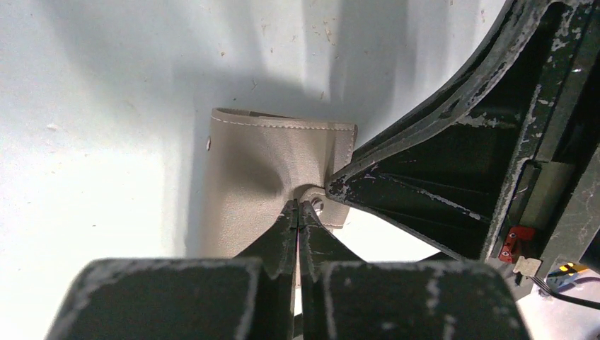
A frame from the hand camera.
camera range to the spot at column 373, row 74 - 0.164 m
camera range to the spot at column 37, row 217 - 0.131 m
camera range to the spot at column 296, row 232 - 0.104 m
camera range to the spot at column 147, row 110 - 0.130 m
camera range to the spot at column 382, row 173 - 0.144 m
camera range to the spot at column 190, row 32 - 0.124 m
